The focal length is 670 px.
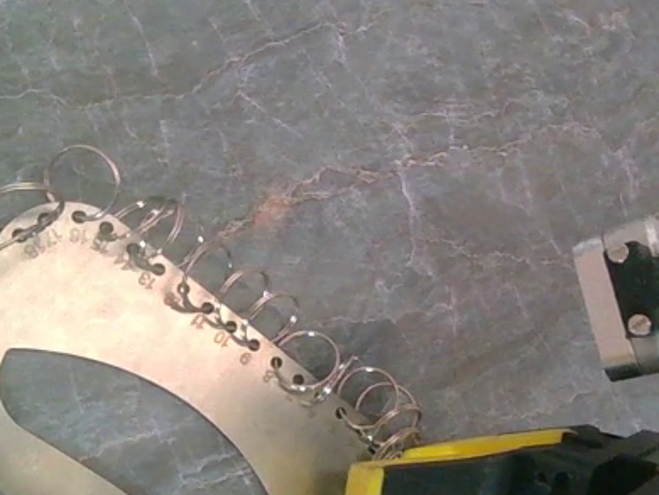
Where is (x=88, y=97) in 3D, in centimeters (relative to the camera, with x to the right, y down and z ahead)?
(-7.8, -4.9, 22.5)

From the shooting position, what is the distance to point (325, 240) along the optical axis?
25.2cm

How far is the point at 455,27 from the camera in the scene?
311mm

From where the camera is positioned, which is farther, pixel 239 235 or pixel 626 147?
pixel 626 147

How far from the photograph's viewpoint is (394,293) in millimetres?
261

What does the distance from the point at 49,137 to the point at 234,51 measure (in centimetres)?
7.5

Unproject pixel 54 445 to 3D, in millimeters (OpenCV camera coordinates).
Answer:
(-79, 57, 196)

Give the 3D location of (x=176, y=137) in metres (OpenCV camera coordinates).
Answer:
(-0.052, -0.037, 0.235)

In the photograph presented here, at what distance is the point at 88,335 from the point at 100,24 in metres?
0.105

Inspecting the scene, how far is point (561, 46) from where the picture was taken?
1.131 ft

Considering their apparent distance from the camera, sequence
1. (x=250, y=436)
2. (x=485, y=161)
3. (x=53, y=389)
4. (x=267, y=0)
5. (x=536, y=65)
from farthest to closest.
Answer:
1. (x=536, y=65)
2. (x=485, y=161)
3. (x=267, y=0)
4. (x=250, y=436)
5. (x=53, y=389)

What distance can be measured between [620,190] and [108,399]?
270 millimetres

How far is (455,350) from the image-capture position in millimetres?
268

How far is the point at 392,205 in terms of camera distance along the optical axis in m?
0.270

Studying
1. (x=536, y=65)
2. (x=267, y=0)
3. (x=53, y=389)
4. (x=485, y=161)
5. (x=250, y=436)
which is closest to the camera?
(x=53, y=389)

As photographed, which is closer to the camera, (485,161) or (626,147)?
(485,161)

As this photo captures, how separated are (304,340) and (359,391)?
0.028 m

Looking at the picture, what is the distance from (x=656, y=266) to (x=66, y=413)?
0.551 ft

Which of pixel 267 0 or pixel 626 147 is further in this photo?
pixel 626 147

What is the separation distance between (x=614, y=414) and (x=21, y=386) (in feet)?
0.817

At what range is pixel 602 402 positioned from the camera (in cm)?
29.9

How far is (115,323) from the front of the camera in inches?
8.30

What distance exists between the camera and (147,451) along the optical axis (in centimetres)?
20.6
